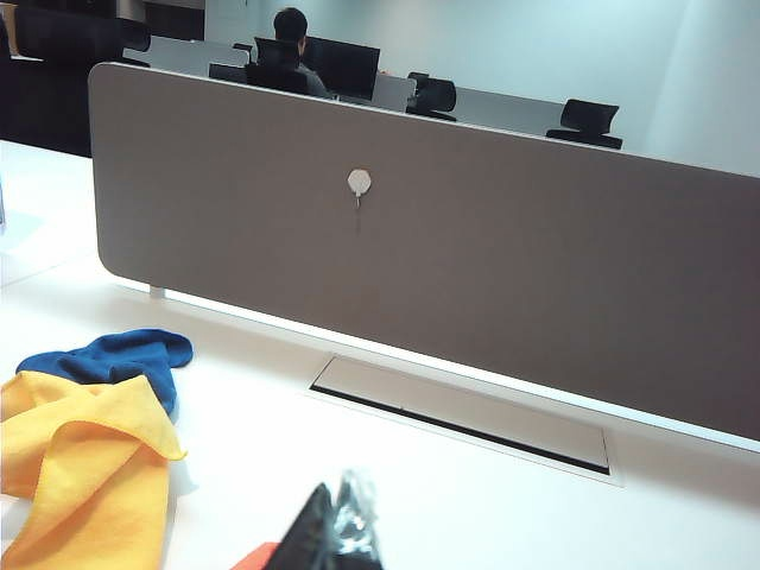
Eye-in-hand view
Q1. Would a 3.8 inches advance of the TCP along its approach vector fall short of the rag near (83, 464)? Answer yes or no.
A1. yes

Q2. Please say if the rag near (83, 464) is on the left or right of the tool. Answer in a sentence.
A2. The rag near (83, 464) lies to the gripper's left.

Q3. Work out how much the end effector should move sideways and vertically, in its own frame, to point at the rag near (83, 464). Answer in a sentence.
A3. You'd move 9.0 inches to the left and 10.1 inches down.

